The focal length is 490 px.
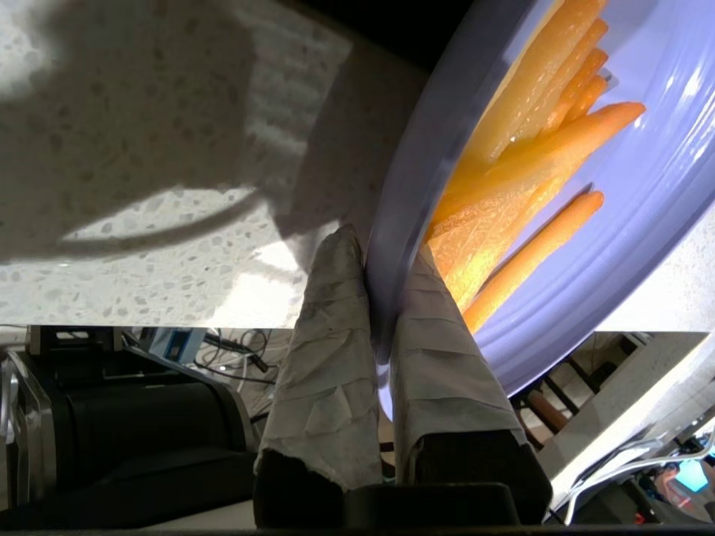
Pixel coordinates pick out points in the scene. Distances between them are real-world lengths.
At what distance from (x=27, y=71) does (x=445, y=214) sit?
10.2cm

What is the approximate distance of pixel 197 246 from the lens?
0.14 meters

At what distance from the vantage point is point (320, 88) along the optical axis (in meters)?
0.12

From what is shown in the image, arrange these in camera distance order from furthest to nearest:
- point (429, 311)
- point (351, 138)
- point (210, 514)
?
1. point (210, 514)
2. point (351, 138)
3. point (429, 311)

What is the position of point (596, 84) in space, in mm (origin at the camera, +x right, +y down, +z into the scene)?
(72, -55, 150)

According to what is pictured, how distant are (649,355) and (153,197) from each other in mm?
606

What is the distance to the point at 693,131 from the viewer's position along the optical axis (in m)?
0.20

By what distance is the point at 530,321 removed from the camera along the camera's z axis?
0.736ft

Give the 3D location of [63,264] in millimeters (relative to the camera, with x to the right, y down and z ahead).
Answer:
(-75, -1, 118)

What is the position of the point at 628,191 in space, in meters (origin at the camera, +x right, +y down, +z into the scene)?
(0.114, -0.032, 0.211)

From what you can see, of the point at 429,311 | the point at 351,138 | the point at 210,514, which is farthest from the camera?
the point at 210,514

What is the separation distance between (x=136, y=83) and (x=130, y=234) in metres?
0.04

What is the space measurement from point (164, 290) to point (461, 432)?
3.87 inches

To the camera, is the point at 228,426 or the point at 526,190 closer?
the point at 526,190

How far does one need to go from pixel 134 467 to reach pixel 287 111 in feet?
1.06

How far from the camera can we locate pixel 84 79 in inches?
3.78

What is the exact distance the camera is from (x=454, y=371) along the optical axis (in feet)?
0.28

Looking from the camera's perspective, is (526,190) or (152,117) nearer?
(152,117)

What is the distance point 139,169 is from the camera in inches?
4.46

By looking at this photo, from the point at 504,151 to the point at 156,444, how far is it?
14.22 inches

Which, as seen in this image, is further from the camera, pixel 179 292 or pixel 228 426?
pixel 228 426

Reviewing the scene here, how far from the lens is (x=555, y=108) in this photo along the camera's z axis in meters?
0.14

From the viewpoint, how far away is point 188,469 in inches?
13.84
